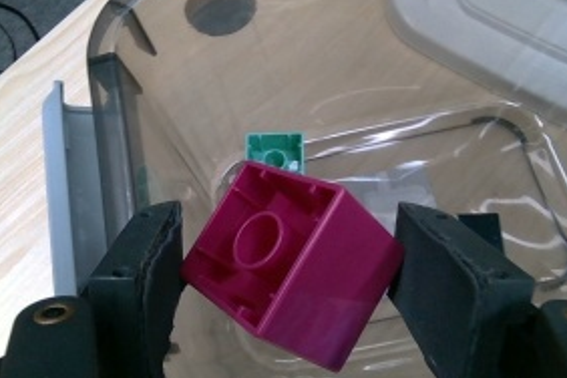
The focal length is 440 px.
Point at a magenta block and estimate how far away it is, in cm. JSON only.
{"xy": [288, 266], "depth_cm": 8.7}
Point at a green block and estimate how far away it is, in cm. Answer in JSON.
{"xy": [274, 149], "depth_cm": 23.6}
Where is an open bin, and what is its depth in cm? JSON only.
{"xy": [127, 103], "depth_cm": 14.8}
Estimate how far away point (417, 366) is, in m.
0.223
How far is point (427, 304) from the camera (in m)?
0.087
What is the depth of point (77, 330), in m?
0.065
